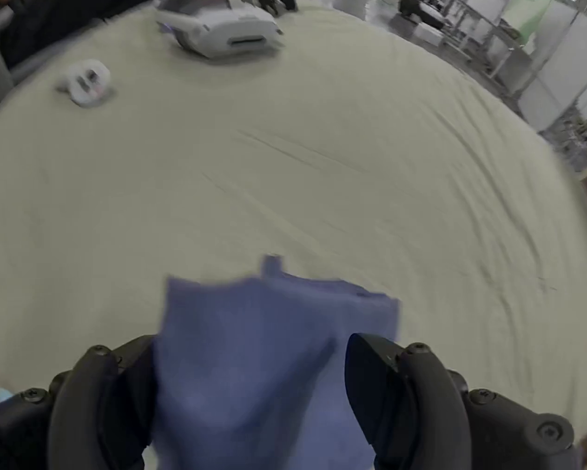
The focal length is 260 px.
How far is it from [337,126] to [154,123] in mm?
267

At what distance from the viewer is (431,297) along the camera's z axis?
292 mm

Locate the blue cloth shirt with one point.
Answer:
[263,369]

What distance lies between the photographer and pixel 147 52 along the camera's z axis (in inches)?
14.26

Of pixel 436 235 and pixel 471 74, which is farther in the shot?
pixel 471 74

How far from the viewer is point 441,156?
0.424m

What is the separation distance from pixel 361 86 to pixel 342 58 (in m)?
0.109

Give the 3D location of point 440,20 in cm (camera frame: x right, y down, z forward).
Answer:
(208.9, -276.6, 237.8)

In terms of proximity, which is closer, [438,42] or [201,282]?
[201,282]

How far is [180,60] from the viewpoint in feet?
1.210

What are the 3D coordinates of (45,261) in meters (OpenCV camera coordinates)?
(-0.255, 0.033, 0.190)

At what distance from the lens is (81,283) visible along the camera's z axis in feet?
0.645

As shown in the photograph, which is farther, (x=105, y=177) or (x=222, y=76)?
(x=222, y=76)

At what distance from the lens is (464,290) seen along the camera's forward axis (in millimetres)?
311

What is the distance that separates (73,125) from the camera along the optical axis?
0.264 metres

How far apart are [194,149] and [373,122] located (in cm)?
29.5

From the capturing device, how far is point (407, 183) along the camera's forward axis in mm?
363

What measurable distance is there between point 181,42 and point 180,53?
0.045m
